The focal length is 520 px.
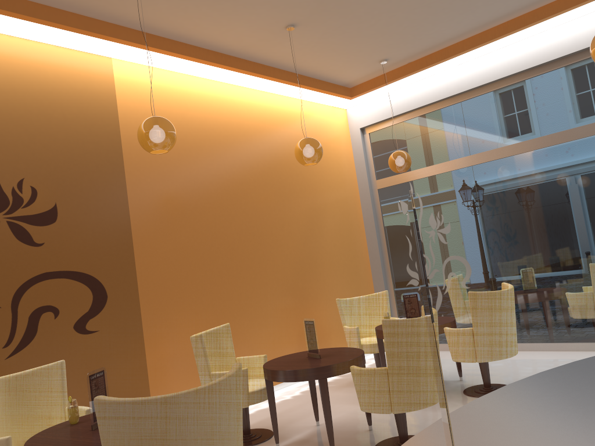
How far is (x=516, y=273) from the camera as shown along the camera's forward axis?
21.8 ft

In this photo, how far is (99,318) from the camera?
15.7ft

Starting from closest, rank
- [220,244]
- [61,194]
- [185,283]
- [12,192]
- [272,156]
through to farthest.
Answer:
[12,192]
[61,194]
[185,283]
[220,244]
[272,156]

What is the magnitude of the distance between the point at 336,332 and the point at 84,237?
3.77 meters

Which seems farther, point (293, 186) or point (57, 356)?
point (293, 186)

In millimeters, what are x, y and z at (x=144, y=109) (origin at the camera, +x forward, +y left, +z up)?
(5514, 1638, 1216)

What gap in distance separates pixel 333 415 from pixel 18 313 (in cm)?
298

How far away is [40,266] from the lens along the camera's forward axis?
14.7 ft

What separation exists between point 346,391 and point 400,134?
12.7 ft

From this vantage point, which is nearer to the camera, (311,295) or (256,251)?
(256,251)

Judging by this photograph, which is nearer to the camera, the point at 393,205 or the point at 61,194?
the point at 61,194

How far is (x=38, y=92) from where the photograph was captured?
185 inches

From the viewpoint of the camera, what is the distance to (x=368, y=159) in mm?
8120

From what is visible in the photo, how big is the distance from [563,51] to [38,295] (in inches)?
246

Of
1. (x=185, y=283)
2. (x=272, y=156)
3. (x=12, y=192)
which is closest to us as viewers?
(x=12, y=192)

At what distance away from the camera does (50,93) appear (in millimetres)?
4794

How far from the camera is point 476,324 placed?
4783 mm

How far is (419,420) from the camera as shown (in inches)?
177

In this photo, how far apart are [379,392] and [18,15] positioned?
13.7 ft

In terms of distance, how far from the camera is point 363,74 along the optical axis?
718cm

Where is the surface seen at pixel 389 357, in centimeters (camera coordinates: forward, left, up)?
(361, -64, -94)

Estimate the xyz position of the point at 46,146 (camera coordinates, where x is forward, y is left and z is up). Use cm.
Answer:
(468, 228, 70)

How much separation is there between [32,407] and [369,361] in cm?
469
